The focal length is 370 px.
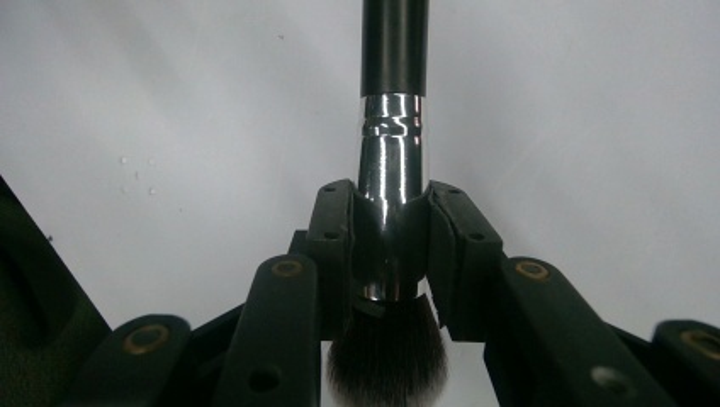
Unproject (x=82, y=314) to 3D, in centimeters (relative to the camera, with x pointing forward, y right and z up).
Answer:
(18.9, -14.3, -5.7)

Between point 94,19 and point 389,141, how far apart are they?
19.7cm

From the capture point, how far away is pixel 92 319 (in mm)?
189

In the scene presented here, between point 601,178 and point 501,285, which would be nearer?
point 501,285

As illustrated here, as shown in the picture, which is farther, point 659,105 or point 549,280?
point 659,105

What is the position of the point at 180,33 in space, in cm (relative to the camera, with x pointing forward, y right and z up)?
(18.5, -9.0, 8.7)

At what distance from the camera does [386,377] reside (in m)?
0.079

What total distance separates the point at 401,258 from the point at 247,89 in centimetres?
14.0

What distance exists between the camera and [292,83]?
18.2 centimetres

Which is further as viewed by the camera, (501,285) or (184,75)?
(184,75)

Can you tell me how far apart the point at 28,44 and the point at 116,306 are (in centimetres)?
14.1

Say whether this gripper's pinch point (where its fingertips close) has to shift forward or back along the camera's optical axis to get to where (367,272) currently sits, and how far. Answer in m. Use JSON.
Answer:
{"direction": "back", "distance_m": 0.030}

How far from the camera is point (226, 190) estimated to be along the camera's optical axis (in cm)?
18.1

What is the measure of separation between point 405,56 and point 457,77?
0.374 ft

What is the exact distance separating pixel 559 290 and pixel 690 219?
16.4 centimetres

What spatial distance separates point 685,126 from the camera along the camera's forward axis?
0.573 ft

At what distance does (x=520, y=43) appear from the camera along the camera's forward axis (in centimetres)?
17.9

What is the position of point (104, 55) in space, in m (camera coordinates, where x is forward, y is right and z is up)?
(0.186, -0.129, 0.076)

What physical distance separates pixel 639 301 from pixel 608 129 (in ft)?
0.270

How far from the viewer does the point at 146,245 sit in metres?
0.181

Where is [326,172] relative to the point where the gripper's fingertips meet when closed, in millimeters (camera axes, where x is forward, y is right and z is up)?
(67, -24, 24)

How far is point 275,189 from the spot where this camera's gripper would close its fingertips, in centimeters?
8.5

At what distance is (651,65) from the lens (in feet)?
0.579

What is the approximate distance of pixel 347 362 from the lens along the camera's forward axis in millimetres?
83

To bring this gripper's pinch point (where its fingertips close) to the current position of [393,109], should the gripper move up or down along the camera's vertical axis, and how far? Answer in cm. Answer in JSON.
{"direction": "up", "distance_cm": 2.8}
